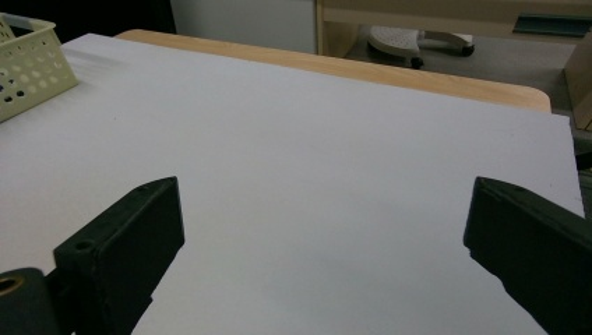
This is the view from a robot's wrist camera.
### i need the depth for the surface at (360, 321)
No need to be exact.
7 in.

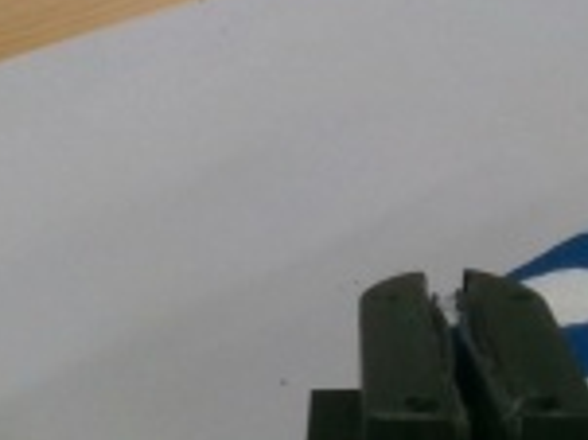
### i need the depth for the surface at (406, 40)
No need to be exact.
16 in.

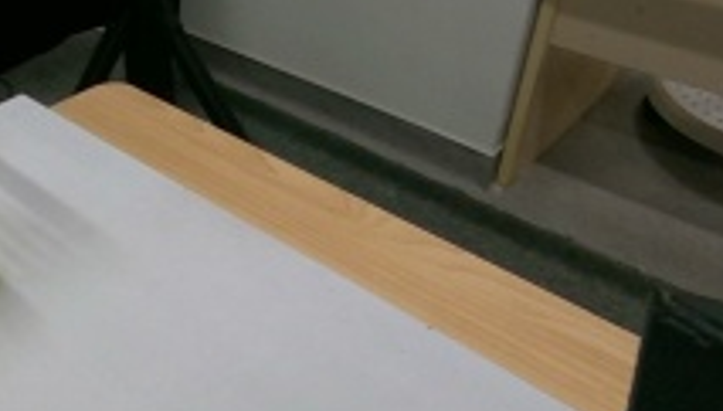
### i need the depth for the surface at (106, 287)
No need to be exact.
17 in.

